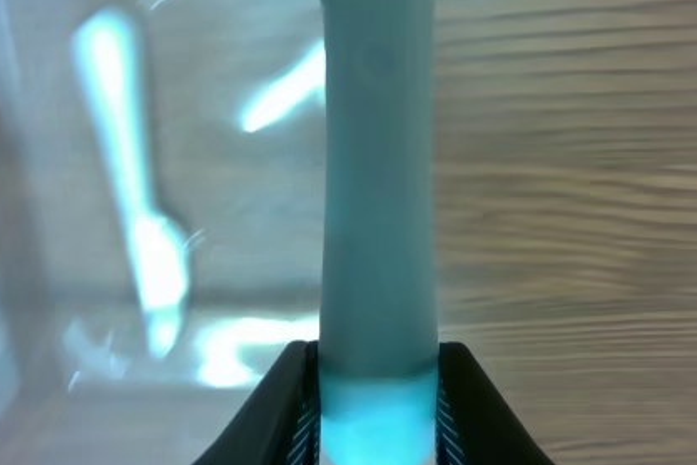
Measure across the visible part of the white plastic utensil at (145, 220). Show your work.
Actual span ~ 17.3 cm
Edge pixels: (98, 12), (173, 343)
Span in the image = sqrt((173 - 98)**2 + (343 - 12)**2) = 339 px
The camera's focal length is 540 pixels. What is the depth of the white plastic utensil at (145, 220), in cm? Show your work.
Depth = focal length * actual span / span in the image = 540 * 17.3 / 339 = 27.6 cm
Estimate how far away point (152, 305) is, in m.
0.287
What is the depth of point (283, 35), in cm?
25.1
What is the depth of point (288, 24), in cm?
24.9
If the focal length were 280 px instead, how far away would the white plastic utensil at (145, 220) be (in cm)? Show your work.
Depth = focal length * actual span / span in the image = 280 * 17.3 / 339 = 14.3 cm
